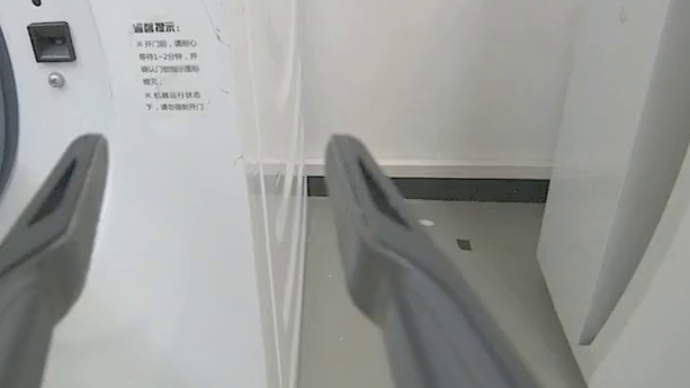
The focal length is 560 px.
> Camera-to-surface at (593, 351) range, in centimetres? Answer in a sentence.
Measured from the camera, the surface at (593, 351) is 64.5 cm away.
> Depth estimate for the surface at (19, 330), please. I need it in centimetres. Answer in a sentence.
From the lens, the surface at (19, 330) is about 6.5 cm away.
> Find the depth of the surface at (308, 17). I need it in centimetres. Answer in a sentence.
Measured from the camera, the surface at (308, 17) is 75.7 cm away.
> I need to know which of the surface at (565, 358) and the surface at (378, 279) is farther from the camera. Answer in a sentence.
Between the surface at (565, 358) and the surface at (378, 279), the greater distance from the camera belongs to the surface at (565, 358).
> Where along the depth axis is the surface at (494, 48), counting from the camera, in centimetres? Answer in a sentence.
Seen from the camera, the surface at (494, 48) lies at a depth of 78.5 cm.
